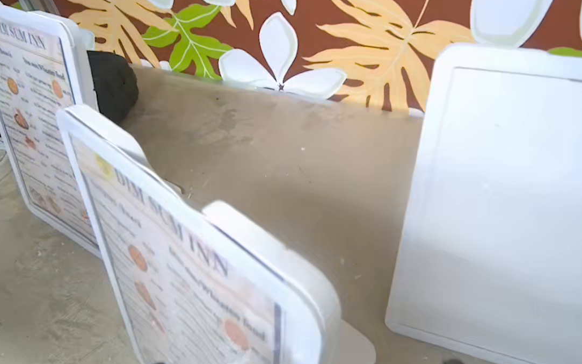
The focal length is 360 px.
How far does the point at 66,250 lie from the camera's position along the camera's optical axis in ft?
1.308

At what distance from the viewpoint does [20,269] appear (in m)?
0.387

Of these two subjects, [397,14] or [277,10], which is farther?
[277,10]

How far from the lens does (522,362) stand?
0.275 m

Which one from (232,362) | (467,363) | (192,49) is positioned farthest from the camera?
(192,49)

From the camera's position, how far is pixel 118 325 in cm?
33.5

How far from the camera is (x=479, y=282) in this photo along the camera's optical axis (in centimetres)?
25.4

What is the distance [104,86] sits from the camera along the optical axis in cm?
49.9

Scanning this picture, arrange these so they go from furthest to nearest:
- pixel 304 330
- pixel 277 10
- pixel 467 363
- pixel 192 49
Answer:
1. pixel 192 49
2. pixel 277 10
3. pixel 467 363
4. pixel 304 330

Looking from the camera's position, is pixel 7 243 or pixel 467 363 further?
pixel 7 243

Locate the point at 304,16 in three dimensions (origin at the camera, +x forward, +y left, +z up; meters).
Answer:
(0.507, -0.020, 0.218)

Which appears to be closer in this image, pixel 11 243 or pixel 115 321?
pixel 115 321

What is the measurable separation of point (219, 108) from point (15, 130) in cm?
25.2

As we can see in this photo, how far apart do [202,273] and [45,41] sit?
0.242 meters

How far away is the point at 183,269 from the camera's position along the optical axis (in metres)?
0.156

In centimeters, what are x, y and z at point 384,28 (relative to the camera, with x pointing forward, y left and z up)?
(47.1, -12.5, 19.0)

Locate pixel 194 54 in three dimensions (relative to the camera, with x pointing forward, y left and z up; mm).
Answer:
(635, 167, 208)

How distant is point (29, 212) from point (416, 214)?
441mm

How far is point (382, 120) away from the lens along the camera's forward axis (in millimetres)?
502

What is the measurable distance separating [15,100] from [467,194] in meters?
0.397

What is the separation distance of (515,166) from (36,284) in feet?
1.420

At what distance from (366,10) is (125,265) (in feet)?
1.335

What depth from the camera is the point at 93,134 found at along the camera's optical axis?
0.535 feet
